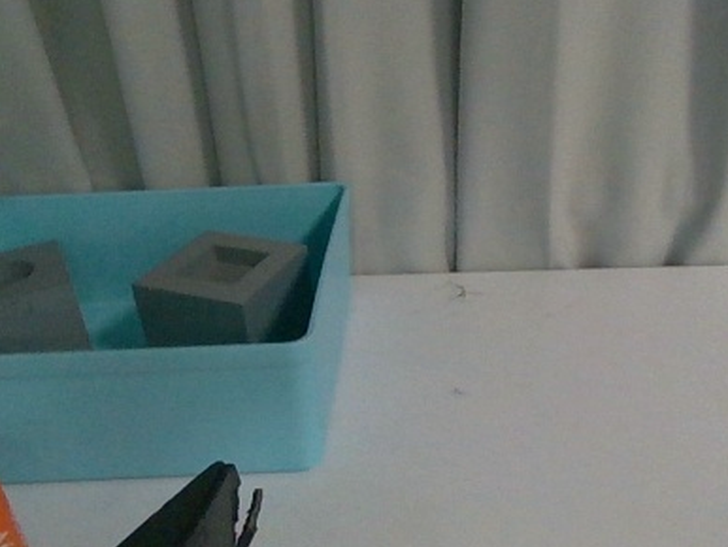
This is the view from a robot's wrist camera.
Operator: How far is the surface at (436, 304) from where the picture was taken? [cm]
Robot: 63.8
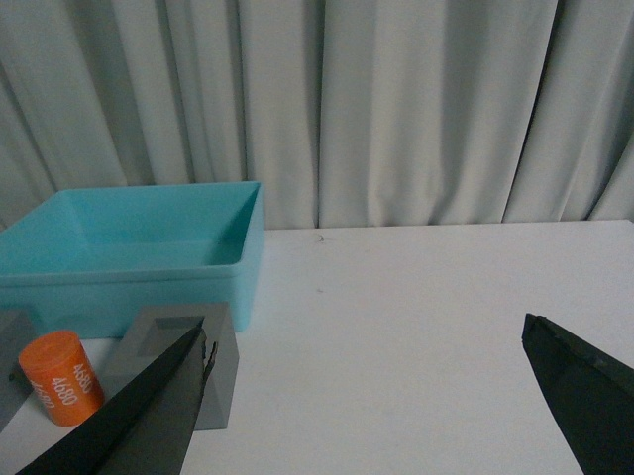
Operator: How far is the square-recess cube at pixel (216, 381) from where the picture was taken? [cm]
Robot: 33.5
